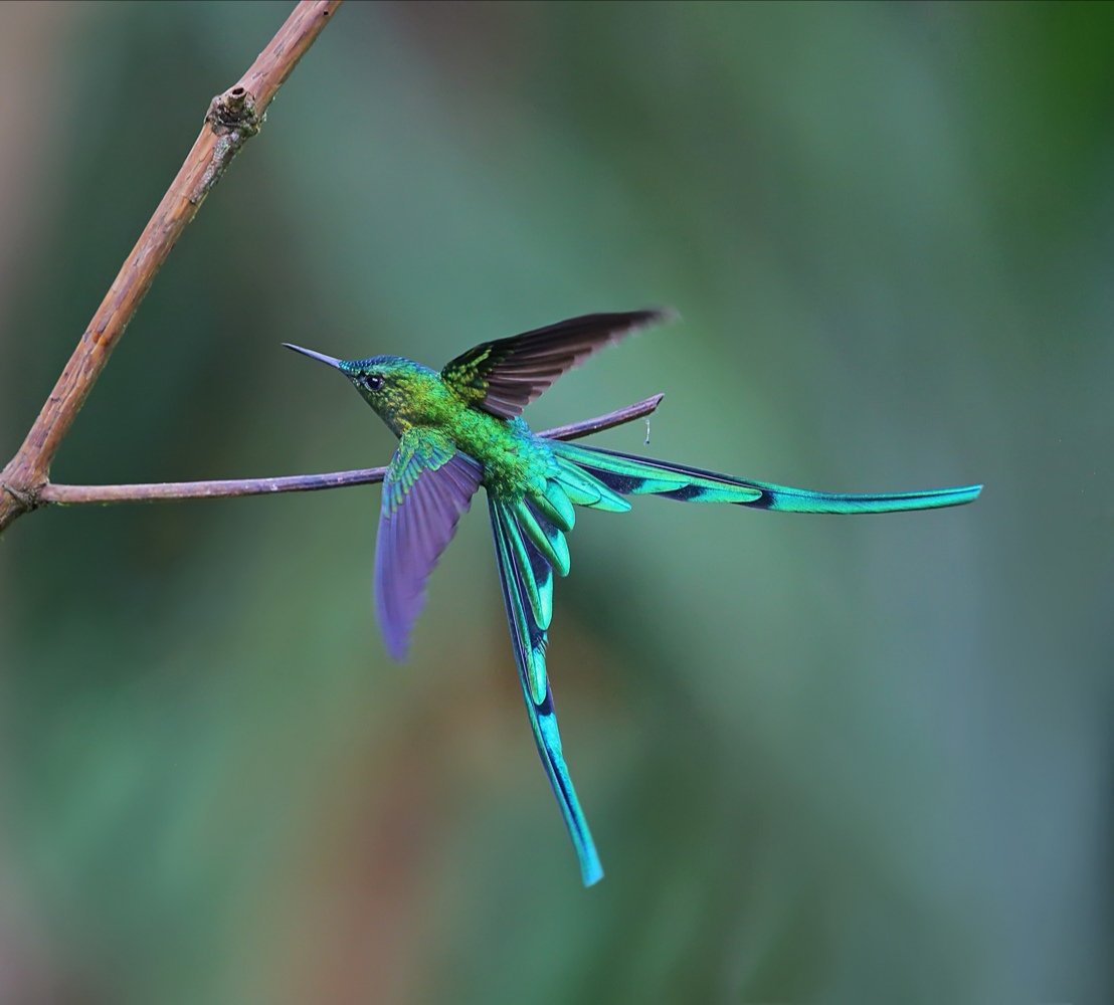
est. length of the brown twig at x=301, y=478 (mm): 152
